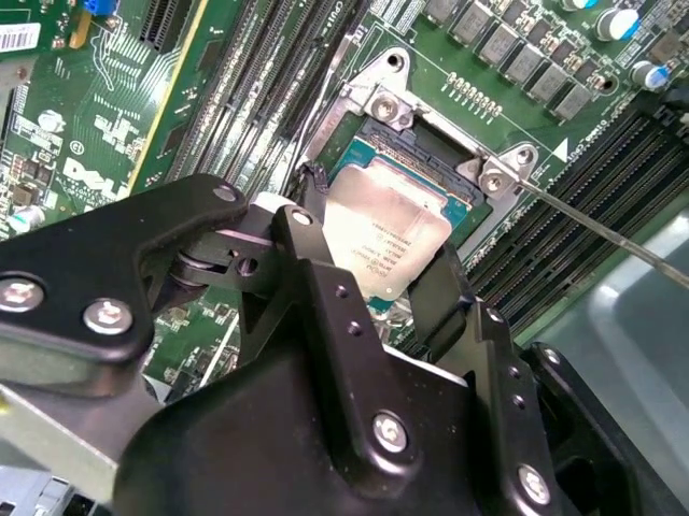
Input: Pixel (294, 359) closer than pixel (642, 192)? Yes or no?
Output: yes
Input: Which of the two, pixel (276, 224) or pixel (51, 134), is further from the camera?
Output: pixel (51, 134)
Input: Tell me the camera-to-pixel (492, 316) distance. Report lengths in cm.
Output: roughly 12.3 cm
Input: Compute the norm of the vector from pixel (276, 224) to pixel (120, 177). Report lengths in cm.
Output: roughly 8.8 cm
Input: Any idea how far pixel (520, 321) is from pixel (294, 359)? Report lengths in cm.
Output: roughly 13.8 cm
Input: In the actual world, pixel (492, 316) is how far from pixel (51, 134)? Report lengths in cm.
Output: roughly 16.7 cm
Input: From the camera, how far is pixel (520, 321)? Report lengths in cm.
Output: roughly 18.5 cm
